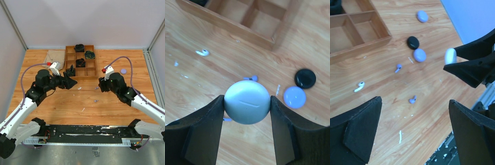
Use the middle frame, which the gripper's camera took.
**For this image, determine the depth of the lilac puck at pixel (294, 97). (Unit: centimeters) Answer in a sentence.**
The lilac puck at pixel (294, 97) appears at a camera distance of 28.8 cm.

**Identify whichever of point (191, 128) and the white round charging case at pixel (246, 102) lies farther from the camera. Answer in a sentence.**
Given point (191, 128) and the white round charging case at pixel (246, 102), the farther one from the lens is the white round charging case at pixel (246, 102).

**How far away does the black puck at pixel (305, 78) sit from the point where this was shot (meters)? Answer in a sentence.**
The black puck at pixel (305, 78) sits 0.295 m from the camera.

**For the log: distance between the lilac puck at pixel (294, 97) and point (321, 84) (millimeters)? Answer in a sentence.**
Measured in 3D, the distance from the lilac puck at pixel (294, 97) to point (321, 84) is 83 mm.

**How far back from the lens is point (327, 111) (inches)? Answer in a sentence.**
Seen from the camera, point (327, 111) lies at a depth of 11.8 in.

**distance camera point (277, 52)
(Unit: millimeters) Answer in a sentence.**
From the lens, point (277, 52) is about 327 mm away.

